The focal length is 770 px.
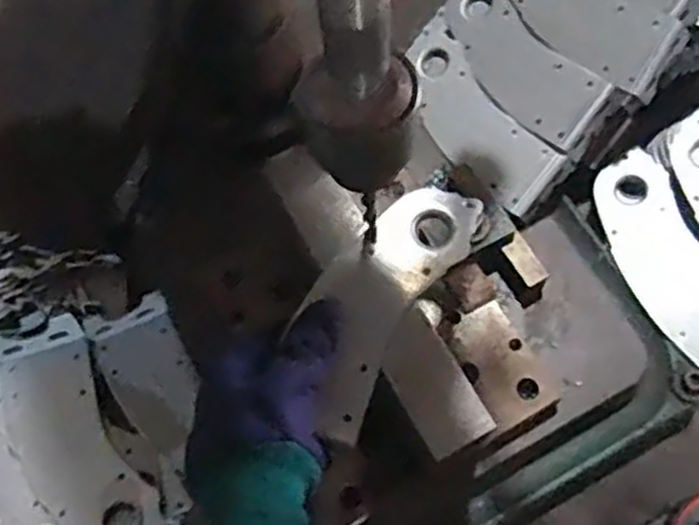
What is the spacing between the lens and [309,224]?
488mm

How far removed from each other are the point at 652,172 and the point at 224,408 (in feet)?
1.382

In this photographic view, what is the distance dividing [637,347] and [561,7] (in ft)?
0.890

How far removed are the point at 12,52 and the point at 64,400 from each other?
0.359m

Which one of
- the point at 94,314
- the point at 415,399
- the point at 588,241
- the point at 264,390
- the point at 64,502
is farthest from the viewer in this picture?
the point at 588,241

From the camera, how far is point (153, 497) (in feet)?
1.635

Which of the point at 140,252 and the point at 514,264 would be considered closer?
the point at 514,264

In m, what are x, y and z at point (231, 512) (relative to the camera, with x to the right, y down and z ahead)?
(-0.058, 0.122, 0.381)

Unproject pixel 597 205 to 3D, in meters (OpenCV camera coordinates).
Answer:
(0.206, -0.048, 0.637)

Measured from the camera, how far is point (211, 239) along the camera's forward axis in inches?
24.79

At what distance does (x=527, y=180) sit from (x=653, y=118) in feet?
0.616

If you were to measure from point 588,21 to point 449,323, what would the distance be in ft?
0.859

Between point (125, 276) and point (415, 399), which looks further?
point (125, 276)

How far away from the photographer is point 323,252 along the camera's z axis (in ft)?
1.596

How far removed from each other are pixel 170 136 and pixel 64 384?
0.769 ft

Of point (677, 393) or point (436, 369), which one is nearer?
point (436, 369)

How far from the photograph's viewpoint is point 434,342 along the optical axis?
451 millimetres

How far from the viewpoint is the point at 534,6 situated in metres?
0.616

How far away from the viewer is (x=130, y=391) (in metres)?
0.551

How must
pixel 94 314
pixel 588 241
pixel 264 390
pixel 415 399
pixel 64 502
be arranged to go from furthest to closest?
pixel 588 241 > pixel 94 314 > pixel 64 502 > pixel 415 399 > pixel 264 390

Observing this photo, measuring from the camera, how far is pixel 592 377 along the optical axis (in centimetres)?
56.1

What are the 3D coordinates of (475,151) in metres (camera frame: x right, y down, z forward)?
(0.102, -0.090, 0.617)

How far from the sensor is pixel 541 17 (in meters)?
0.612
